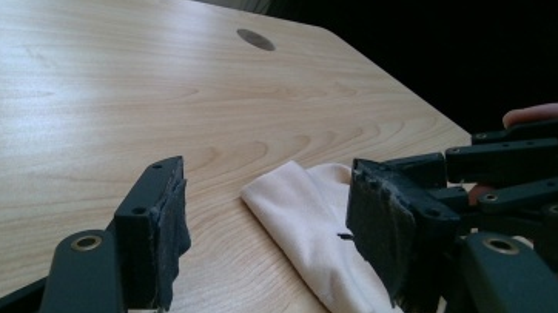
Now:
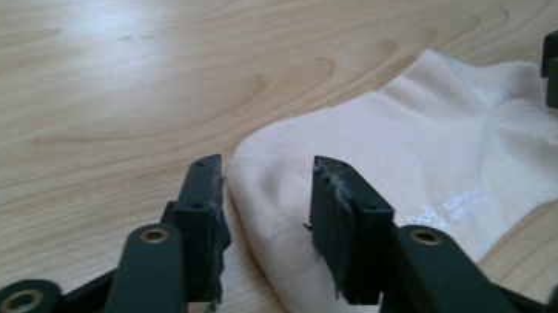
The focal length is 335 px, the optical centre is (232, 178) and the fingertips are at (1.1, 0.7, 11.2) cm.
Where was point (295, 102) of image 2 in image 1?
[241, 169]
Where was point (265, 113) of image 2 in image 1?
[220, 174]
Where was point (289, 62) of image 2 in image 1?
[234, 141]
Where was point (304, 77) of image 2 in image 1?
[246, 153]
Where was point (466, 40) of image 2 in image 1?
[354, 143]
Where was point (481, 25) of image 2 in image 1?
[363, 134]
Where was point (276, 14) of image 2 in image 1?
[223, 107]
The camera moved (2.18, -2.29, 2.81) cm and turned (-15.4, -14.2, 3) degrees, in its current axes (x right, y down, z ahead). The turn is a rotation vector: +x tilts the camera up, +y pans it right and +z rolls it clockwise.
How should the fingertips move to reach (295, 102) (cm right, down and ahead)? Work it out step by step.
Same point in image 1: (241, 169)
Lens distortion: small
With the camera's turn undone = (241, 169) rotated by (15.4, 14.2, -3) degrees = (326, 70)
Parallax in y = 70 - 102 = -32 px
Pixels from centre = 70 - 178 = -108 px
Depth = (focal length × move down - pixels from centre × move ahead) / parallax = (335 × (-2.29) - (-108) × 2.81) / (-32) = (-767.15 - (-303.48)) / (-32) = -463.67 / (-32) = 14.5 cm
Right of the camera = (x - centre x) × depth / focal length = (295 - 232) × 14.5 / 335 = 2.7 cm
Down from the camera = (y - centre y) × depth / focal length = (102 - 178) × 14.5 / 335 = -3.3 cm
Offset = (right, down, depth) - fingertips = (2.7, -3.3, 14.5) - (1.1, 0.7, 11.2) = (1.6, -4.0, 3.3) cm
Between the fingers? no
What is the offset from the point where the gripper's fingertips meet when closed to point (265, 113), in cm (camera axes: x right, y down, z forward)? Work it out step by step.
Same point in image 1: (220, 174)
Lens distortion: small
With the camera's turn undone = (220, 174) rotated by (15.4, 14.2, -3) degrees = (303, 78)
Parallax in x = 303 - 265 = 38 px
Pixels from centre = 303 - 232 = 71 px
Depth = (focal length × move right - pixels from centre × move ahead) / parallax = (335 × 2.18 - 71 × 2.81) / 38 = (730.3 - 199.51) / 38 = 530.79 / 38 = 14.0 cm
Right of the camera = (x - centre x) × depth / focal length = (265 - 232) × 14.0 / 335 = 1.4 cm
Down from the camera = (y - centre y) × depth / focal length = (113 - 178) × 14.0 / 335 = -2.7 cm
Offset = (right, down, depth) - fingertips = (1.4, -2.7, 14.0) - (1.1, 0.7, 11.2) = (0.3, -3.4, 2.8) cm
Between the fingers? no
